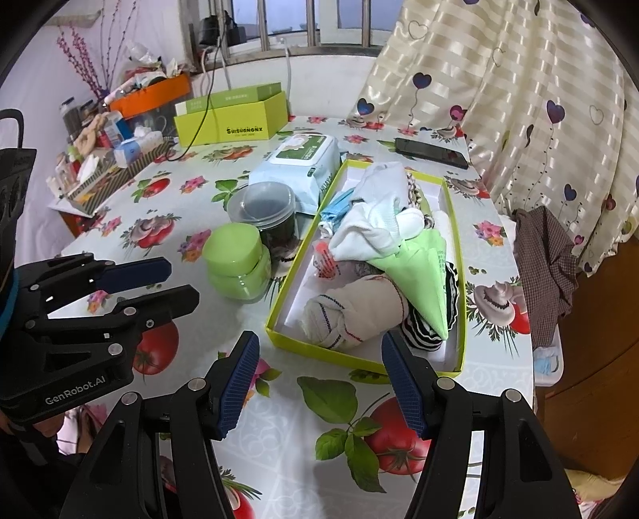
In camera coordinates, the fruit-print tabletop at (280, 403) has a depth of 17.0 centimeters.
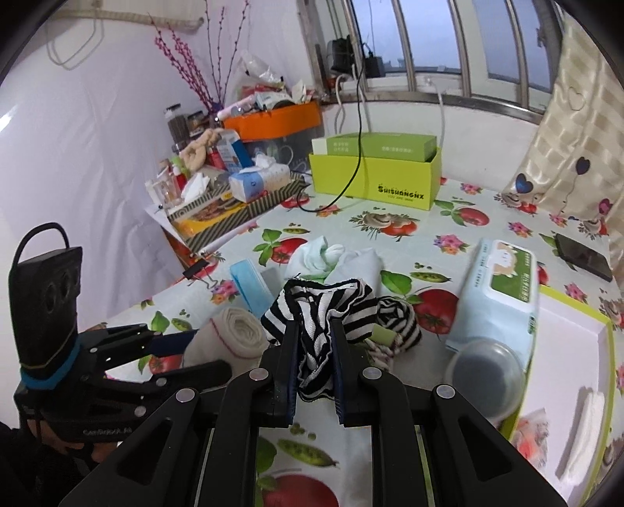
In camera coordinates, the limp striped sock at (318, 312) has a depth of 12.1 centimeters.
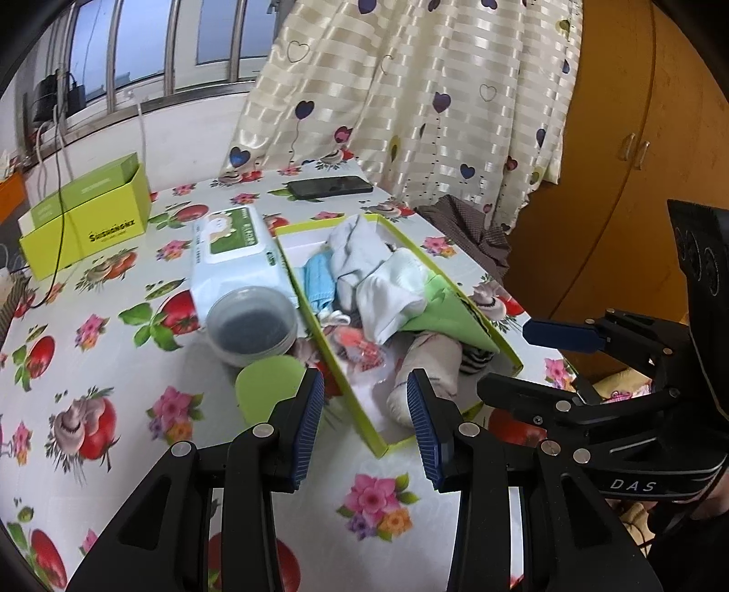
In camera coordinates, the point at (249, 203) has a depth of 44.7 centimeters.
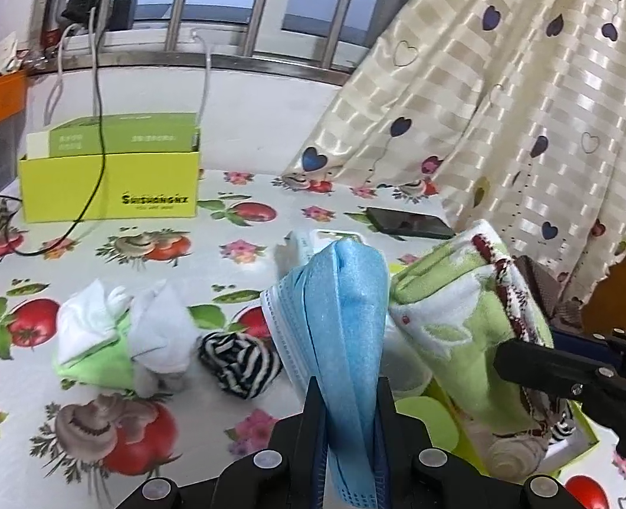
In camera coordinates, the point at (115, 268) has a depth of 36.8 centimeters.
